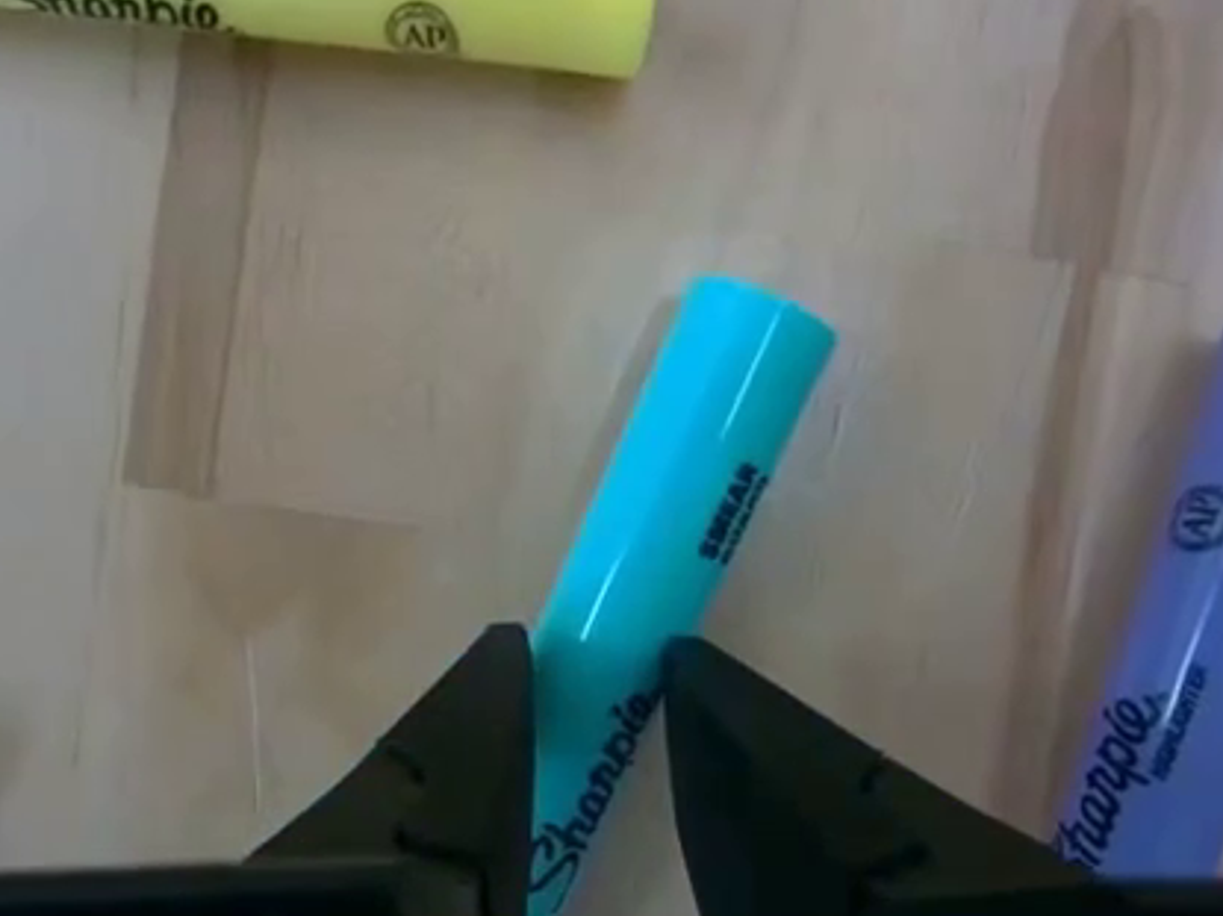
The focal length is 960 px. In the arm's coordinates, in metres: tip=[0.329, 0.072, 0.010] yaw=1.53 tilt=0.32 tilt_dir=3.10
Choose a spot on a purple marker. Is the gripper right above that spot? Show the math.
Purple marker: at (1209, 619)
Where the gripper would land: (612, 675)
Offset right in the picture ≈ 0.063 m
Offset up in the picture ≈ 0.008 m
Picture right, in the arm's axes = (cos(yaw), sin(yaw)) = (cos(1.53), sin(1.53)) = (0.041, 0.999)
Picture up, in the arm's axes = (-sin(yaw), cos(yaw)) = (-0.999, 0.041)
Move = offset right × picture right + offset up × picture up = 0.063 × (0.041, 0.999) + 0.008 × (-0.999, 0.041) = (-0.005, 0.063) m
Goal = tip + move = (0.329, 0.072) + (-0.005, 0.063) = (0.324, 0.135) m
Distance to move = √((-0.005)² + 0.063²) = 0.063 m
Lined up (within 0.02 m)? 0.063 ≥ 0.02, so no
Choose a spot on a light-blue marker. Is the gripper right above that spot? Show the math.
Light-blue marker: at (717, 440)
Where the gripper would land: (612, 675)
Offset right in the picture ≈ 0.009 m
Offset up in the picture ≈ 0.026 m
Picture right, in the arm's axes = (cos(yaw), sin(yaw)) = (cos(1.53), sin(1.53)) = (0.041, 0.999)
Picture up, in the arm's axes = (-sin(yaw), cos(yaw)) = (-0.999, 0.041)
Move = offset right × picture right + offset up × picture up = 0.009 × (0.041, 0.999) + 0.026 × (-0.999, 0.041) = (-0.026, 0.010) m
Goal = tip + move = (0.329, 0.072) + (-0.026, 0.010) = (0.303, 0.082) m
Distance to move = √((-0.026)² + 0.010²) = 0.028 m
Lined up (within 0.02 m)? 0.028 ≥ 0.02, so no
